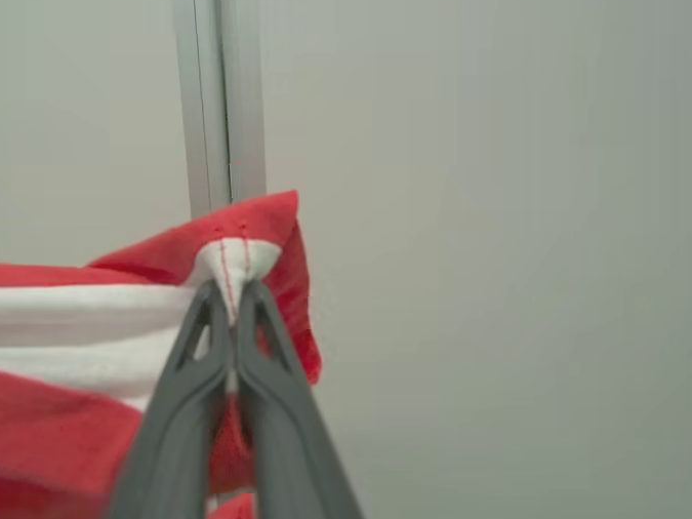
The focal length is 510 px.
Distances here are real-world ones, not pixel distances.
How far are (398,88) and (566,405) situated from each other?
296mm

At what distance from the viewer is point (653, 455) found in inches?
18.40

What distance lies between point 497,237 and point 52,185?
15.42 inches

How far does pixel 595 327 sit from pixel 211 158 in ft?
1.122

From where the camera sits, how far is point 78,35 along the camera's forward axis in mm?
401

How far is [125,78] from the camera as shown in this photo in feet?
1.340

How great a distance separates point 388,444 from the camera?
1.545ft

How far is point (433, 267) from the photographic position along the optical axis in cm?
43.6

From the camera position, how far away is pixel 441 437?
46.8cm

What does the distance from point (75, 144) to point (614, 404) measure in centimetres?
51.4

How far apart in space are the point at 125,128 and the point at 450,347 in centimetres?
34.0

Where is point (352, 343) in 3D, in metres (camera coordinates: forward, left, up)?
(0.452, -0.004, -0.073)

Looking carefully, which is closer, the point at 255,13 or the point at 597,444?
the point at 255,13

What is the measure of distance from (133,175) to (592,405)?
0.437 metres

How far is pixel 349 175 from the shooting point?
0.421 metres

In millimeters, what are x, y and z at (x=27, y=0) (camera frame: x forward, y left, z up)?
(394, 278, 231)

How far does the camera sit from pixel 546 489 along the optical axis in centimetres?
47.6

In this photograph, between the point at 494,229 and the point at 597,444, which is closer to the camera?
the point at 494,229

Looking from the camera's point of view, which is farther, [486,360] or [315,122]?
[486,360]

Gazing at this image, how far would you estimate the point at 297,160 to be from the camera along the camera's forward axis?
16.50 inches

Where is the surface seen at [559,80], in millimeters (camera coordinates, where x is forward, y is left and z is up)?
(403, -152, 131)
